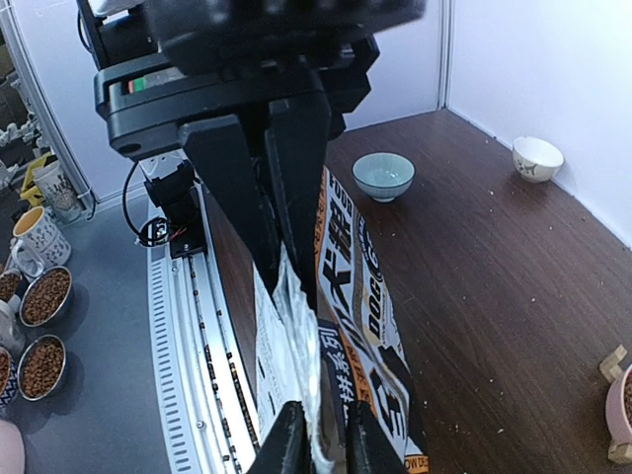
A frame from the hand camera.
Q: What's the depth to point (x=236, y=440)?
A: The depth of point (x=236, y=440) is 33.7 cm.
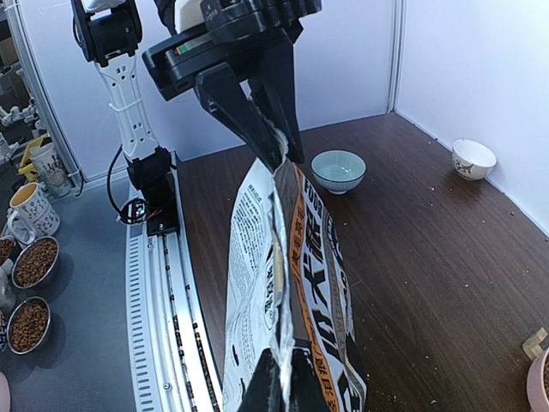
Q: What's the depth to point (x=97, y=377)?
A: The depth of point (x=97, y=377) is 32.8 cm.
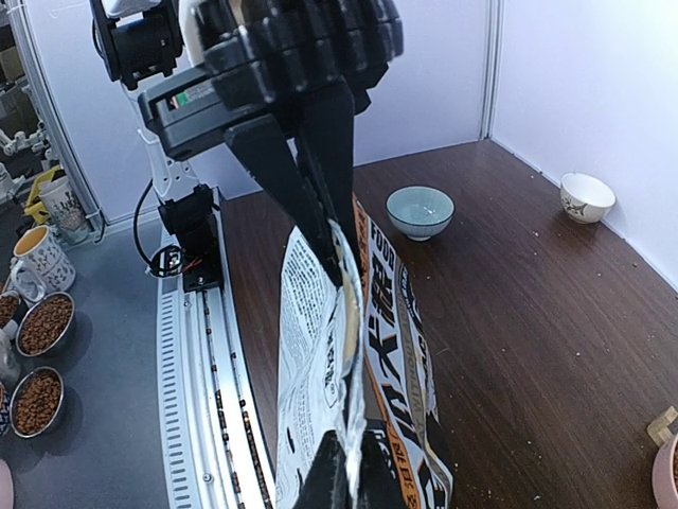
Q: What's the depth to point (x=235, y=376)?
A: The depth of point (x=235, y=376) is 43.1 cm.
